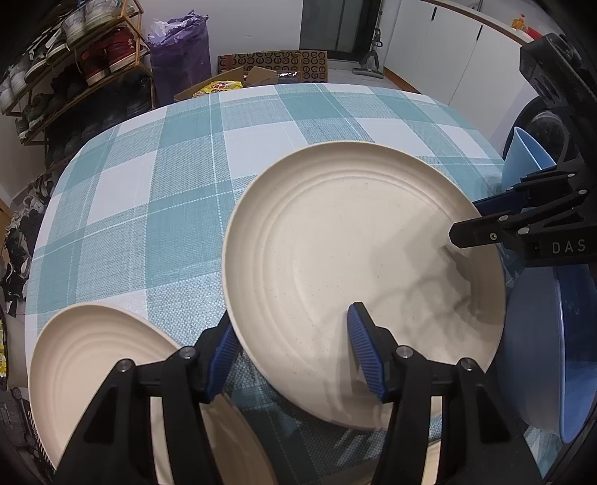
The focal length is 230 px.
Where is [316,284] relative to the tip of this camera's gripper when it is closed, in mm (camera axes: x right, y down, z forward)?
(12, -12, 6)

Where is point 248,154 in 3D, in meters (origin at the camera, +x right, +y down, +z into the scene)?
(-0.043, -0.083, 0.189)

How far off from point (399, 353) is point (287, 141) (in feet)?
0.638

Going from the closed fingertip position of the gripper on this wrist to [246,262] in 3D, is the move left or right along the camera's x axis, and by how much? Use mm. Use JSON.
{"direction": "left", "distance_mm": 28}

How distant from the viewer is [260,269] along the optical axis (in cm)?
12.9

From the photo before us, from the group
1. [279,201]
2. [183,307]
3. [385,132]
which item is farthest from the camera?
[385,132]

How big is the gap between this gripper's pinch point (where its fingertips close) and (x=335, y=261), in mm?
39

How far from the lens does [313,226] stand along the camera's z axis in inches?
5.93

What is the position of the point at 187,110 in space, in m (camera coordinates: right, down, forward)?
(-0.138, -0.172, 0.226)

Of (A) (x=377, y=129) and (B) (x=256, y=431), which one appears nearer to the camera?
(B) (x=256, y=431)

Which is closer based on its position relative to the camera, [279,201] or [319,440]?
[319,440]

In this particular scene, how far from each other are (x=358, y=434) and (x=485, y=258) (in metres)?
0.161

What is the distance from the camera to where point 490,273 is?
13.6 cm

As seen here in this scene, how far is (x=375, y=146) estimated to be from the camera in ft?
0.531

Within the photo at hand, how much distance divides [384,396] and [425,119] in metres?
0.353

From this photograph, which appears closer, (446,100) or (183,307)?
(183,307)

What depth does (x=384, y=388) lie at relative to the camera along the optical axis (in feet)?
0.206

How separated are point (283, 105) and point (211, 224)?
18.0 cm

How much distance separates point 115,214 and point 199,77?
2.386 ft

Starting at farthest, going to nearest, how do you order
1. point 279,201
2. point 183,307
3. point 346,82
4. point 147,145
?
point 346,82 → point 147,145 → point 279,201 → point 183,307

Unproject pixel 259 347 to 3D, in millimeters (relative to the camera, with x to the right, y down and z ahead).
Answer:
(-18, 48, 103)

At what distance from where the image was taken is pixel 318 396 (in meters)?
0.097

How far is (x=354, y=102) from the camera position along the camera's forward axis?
25.4 centimetres

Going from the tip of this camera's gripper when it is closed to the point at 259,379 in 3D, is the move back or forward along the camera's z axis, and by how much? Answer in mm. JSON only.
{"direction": "back", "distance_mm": 21}

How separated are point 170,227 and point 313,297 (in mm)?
113

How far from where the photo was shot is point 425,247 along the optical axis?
15.6 centimetres

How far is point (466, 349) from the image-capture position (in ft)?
0.391
